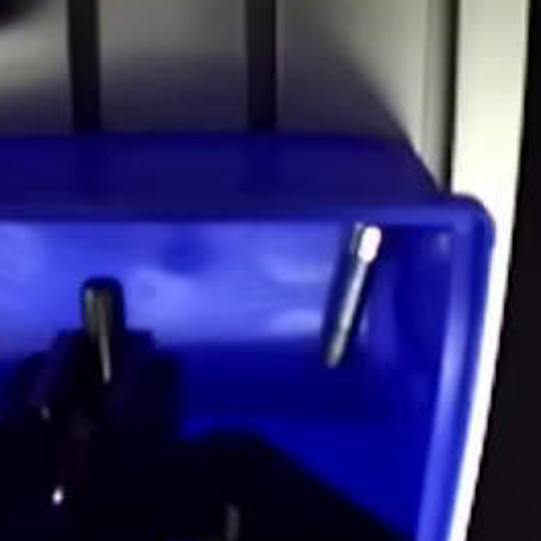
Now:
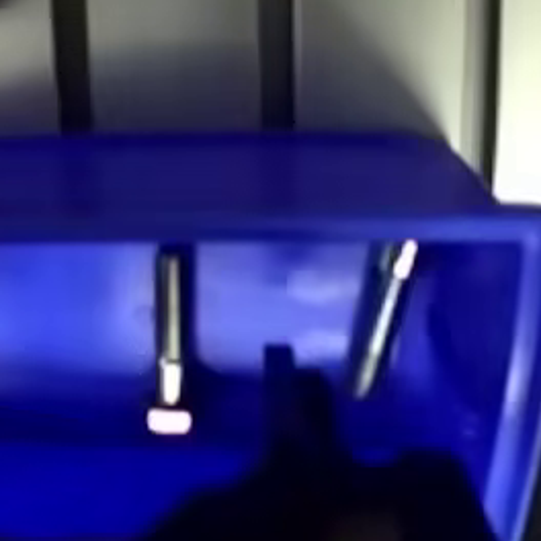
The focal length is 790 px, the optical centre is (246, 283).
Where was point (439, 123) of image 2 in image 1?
[403, 126]
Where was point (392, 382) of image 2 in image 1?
[360, 356]
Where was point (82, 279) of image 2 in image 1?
[93, 258]
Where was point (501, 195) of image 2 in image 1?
[455, 189]
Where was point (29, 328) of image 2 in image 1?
[43, 302]
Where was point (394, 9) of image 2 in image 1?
[364, 26]
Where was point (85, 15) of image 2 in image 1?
[96, 28]
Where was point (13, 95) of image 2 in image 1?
[33, 97]
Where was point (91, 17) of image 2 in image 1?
[101, 31]
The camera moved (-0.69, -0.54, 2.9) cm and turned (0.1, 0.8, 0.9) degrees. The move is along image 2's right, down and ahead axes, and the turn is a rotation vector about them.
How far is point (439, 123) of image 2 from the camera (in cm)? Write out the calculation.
Match in image 1: (403, 126)
Lens distortion: too large to triangulate
Depth ≈ 18.7 cm
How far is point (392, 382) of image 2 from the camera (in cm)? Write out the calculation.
Match in image 1: (360, 356)
Lens distortion: small
Without the rotation = (360, 356) rotated by (-0.1, -0.8, -0.9) degrees = (350, 356)
Disparity in x = 350 − 392 = -42 px
Pixels from centre = 350 − 246 = 104 px
Depth = (focal length × move right − pixels from centre × move ahead) / disparity = (790 × (-0.69) − 104 × 2.9) / (-42) = (-545.1 − 301.6) / (-42) = -846.7 / (-42) = 20.2 cm
